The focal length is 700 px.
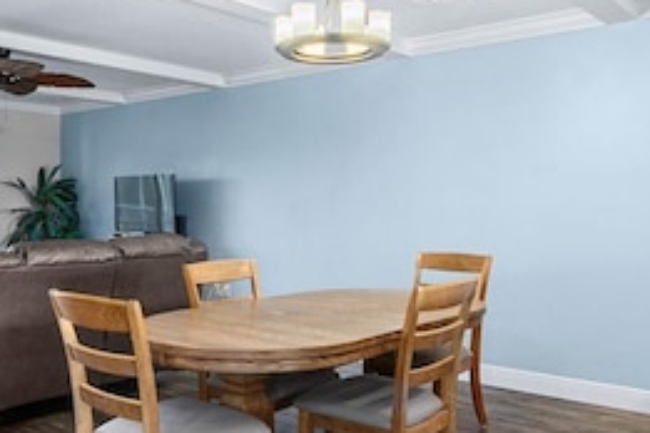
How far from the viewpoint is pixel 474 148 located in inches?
183

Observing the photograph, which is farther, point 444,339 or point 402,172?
point 402,172

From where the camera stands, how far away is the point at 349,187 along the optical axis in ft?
17.4

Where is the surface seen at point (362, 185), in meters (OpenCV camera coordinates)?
(0.27, -0.23, 5.22)

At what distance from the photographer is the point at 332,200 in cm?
541

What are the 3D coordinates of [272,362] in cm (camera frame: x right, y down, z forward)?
(-17, 46, 222)

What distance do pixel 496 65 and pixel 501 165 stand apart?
0.65m

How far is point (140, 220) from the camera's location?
6.63 metres

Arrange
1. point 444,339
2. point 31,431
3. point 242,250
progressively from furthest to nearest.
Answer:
1. point 242,250
2. point 31,431
3. point 444,339

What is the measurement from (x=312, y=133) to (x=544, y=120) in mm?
1871

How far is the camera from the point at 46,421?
147 inches

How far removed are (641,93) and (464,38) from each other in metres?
1.17

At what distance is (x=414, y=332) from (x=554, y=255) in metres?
2.21

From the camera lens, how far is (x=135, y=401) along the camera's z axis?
210 cm

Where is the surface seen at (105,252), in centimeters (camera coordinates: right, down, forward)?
(-128, 21, 400)

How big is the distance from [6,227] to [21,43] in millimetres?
3405

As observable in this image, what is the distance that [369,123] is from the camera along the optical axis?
203 inches

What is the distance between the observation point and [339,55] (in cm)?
303

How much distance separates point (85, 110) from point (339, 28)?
5.53m

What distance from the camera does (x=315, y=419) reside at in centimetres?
272

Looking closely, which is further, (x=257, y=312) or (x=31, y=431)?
(x=31, y=431)

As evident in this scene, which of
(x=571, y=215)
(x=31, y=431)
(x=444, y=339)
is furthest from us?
(x=571, y=215)
